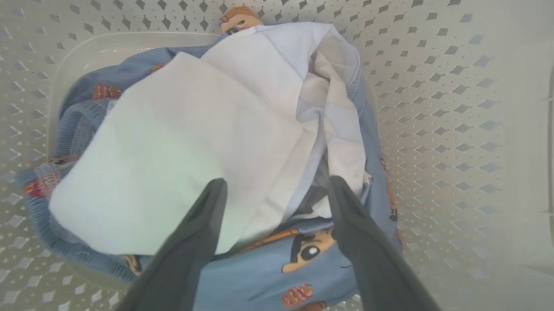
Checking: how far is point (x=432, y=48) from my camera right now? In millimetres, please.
About 155mm
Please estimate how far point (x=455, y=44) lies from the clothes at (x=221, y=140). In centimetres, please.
About 14.8cm
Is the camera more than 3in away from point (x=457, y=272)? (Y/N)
Y
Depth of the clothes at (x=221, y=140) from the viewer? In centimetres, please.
About 11.7cm
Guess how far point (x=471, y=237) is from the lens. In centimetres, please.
About 15.4cm
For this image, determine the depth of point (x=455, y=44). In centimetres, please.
About 14.4cm
